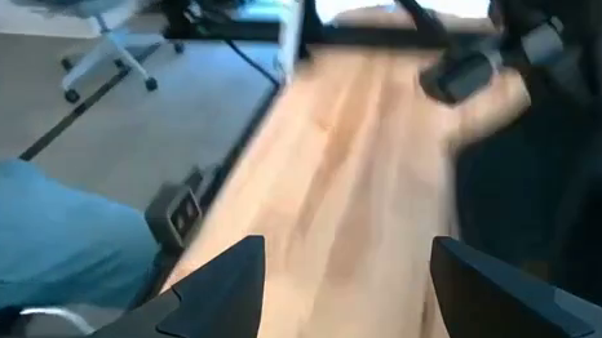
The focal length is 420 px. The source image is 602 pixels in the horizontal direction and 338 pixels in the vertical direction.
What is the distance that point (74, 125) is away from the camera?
227.3cm

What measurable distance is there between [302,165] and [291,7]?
1.036 ft

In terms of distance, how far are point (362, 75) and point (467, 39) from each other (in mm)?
185

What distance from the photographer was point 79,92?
2534mm

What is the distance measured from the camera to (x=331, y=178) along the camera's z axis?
1.608 ft

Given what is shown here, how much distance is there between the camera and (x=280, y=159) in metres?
0.528

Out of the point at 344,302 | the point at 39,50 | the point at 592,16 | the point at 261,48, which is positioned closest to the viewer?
the point at 592,16

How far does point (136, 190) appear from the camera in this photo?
71.34 inches

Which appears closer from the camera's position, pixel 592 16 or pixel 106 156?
pixel 592 16

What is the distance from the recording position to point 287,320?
357 mm

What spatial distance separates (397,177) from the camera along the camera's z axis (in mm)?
480

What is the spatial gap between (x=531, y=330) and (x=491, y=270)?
0.060 ft

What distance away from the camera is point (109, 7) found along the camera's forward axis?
2.462 meters

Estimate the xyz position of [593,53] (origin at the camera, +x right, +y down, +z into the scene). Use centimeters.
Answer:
(17.6, -6.9, 24.6)

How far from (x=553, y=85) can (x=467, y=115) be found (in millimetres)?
301

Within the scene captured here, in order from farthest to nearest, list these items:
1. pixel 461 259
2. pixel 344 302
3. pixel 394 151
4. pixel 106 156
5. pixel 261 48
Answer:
pixel 106 156 → pixel 261 48 → pixel 394 151 → pixel 344 302 → pixel 461 259

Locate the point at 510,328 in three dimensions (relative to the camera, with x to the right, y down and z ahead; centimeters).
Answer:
(3.6, 2.8, 7.0)

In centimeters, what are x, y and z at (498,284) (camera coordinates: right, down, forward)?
(3.6, 2.1, 7.5)

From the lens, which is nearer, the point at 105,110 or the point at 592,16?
the point at 592,16

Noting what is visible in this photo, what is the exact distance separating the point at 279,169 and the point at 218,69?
2.228 metres

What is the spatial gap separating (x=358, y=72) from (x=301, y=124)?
16.0cm

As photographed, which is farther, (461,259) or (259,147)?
(259,147)

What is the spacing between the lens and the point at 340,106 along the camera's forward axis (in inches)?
23.81
